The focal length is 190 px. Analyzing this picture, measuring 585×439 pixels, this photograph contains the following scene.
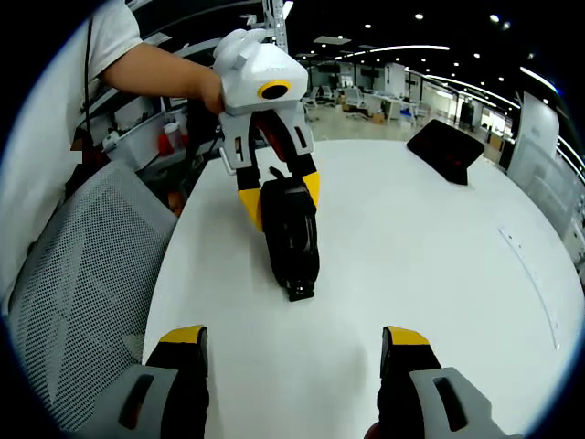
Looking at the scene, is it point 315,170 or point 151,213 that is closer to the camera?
point 315,170

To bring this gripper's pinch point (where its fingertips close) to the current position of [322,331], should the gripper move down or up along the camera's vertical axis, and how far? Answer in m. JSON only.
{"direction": "down", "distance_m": 0.027}

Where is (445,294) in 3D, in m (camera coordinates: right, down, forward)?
(0.168, 0.068, 0.161)

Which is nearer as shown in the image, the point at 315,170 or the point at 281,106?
the point at 281,106

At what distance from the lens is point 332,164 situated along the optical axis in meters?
0.391

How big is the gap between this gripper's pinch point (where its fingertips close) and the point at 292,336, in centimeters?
4.4

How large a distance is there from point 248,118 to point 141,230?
8.91 inches

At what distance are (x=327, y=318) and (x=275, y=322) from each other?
1.91 inches

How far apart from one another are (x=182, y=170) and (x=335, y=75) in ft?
17.169

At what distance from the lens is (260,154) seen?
47.5 cm

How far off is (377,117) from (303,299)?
14.289 ft

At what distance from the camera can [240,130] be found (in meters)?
0.174

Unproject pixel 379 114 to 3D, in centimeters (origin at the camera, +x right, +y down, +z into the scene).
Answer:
(177.7, -248.9, 324.9)

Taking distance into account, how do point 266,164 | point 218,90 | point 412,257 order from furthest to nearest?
point 266,164 → point 412,257 → point 218,90

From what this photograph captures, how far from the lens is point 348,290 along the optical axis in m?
0.185

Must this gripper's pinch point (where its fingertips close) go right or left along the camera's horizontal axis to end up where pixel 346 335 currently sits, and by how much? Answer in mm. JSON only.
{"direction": "right", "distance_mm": 42}

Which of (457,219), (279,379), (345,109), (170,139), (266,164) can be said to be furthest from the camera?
(345,109)

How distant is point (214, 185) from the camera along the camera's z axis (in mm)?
377

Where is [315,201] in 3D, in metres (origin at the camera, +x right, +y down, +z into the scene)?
(0.022, -0.034, 0.210)

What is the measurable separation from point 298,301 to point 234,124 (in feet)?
0.625

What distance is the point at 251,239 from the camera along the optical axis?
0.251 meters

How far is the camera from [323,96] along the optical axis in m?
4.348

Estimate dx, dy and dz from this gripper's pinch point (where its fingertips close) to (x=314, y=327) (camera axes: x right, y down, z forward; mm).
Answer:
(14, 24, 35)

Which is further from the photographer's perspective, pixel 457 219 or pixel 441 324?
pixel 457 219

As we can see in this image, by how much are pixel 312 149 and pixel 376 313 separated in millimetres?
184

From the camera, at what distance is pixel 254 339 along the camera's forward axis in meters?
0.155

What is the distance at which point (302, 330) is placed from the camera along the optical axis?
159 millimetres
